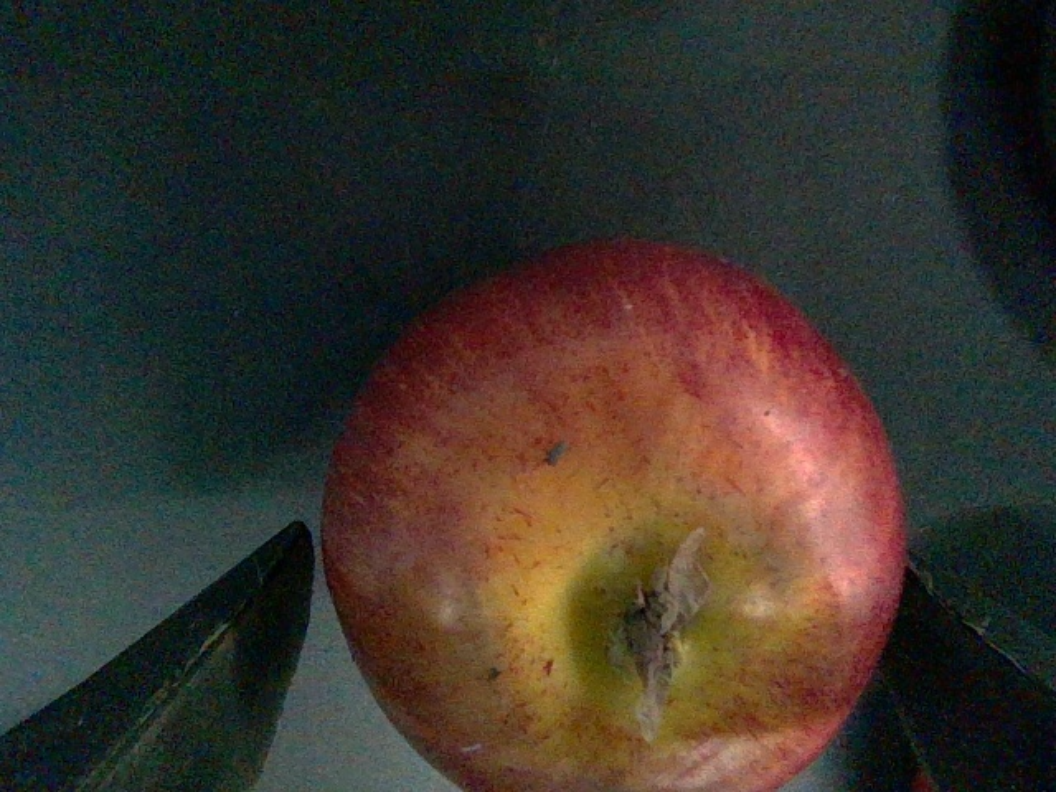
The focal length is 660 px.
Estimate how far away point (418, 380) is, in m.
0.069
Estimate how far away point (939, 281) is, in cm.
12.2
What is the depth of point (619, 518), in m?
0.065
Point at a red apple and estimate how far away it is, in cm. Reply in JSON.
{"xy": [611, 497], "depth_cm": 6.5}
